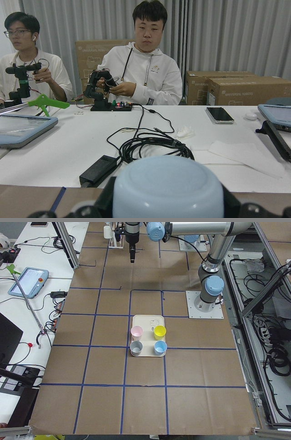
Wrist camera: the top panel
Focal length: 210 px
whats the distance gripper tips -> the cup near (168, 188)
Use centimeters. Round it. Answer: 5 cm.
